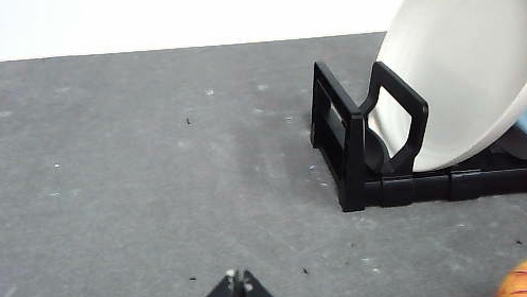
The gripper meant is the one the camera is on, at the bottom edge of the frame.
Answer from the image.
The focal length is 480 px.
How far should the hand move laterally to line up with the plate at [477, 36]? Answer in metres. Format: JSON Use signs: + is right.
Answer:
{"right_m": 0.183}
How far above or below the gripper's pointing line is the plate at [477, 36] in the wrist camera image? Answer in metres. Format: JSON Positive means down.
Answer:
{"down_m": -0.052}
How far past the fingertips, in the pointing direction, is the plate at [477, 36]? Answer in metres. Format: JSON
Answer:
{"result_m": 0.276}
